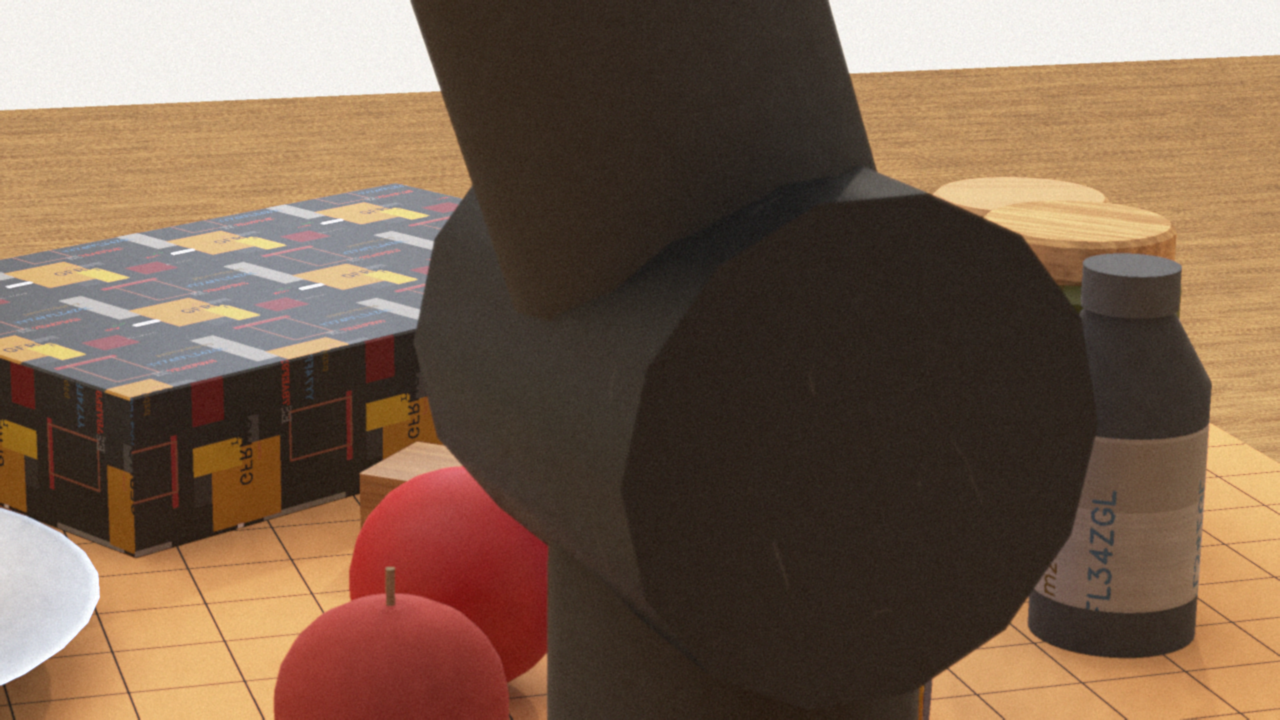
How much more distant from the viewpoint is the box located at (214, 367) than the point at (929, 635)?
Roughly 43.7 cm.
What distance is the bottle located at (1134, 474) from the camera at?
Roughly 90.7 cm.
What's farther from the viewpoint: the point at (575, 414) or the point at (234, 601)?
The point at (234, 601).
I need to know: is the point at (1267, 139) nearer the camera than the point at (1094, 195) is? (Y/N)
N.
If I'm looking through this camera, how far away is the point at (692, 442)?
Roughly 55.1 cm.
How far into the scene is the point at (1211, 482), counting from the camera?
Roughly 109.5 cm.
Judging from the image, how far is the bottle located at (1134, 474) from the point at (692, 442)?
Roughly 38.3 cm.
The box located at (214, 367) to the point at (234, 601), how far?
Roughly 9.7 cm.
